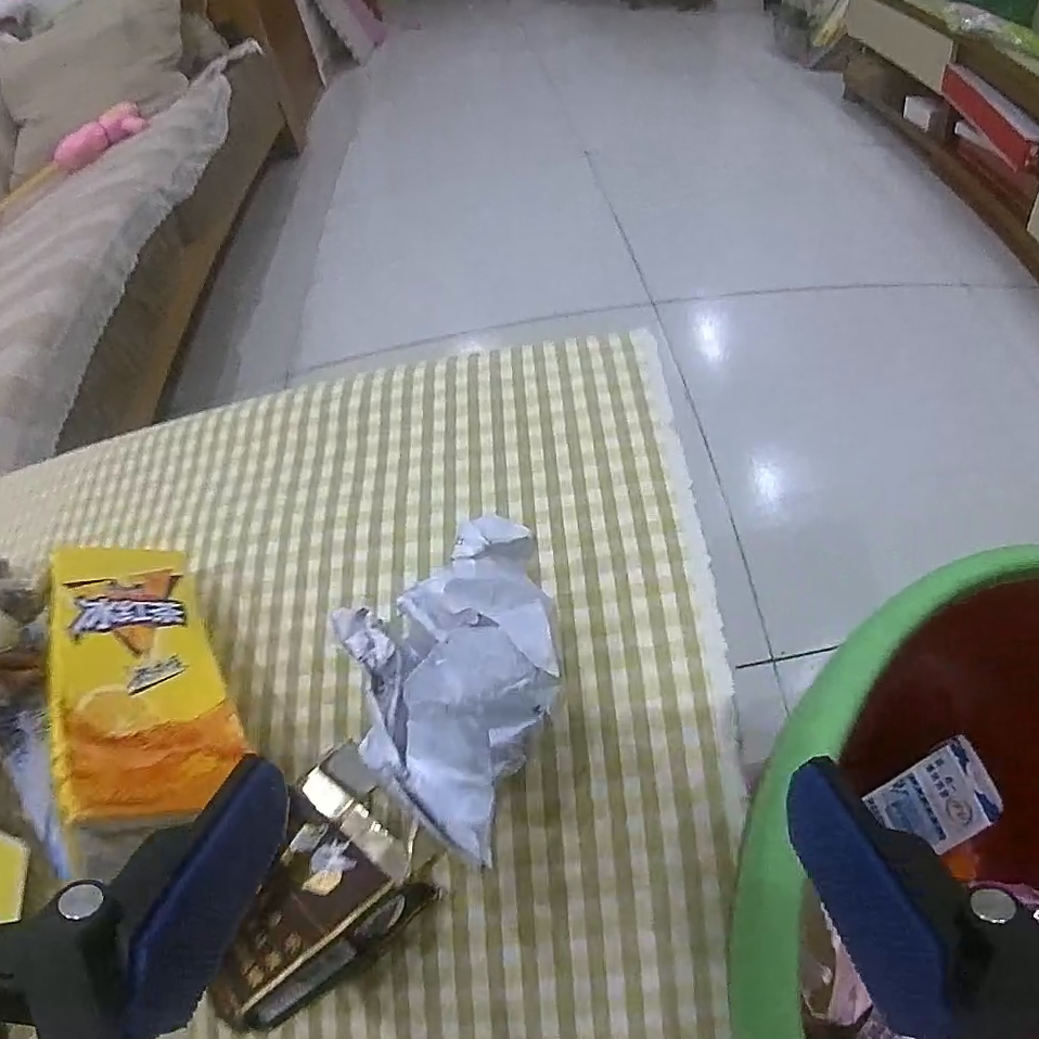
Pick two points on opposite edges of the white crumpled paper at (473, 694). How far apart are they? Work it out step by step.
Real size ≈ 5.3 cm
Endpoints: (369, 720), (560, 673)
Size in pixels = √((560 - 369)² + (720 - 673)²) = 197 px
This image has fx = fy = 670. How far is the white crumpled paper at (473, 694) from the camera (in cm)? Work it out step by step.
Depth = focal length · real size / size in pixels = 670 · 5.3 / 197 = 18.0 cm
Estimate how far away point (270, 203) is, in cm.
134.4
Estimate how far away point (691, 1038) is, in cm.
15.6
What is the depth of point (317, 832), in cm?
17.4
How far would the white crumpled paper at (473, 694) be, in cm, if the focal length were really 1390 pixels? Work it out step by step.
Depth = focal length · real size / size in pixels = 1390 · 5.3 / 197 = 37.4 cm
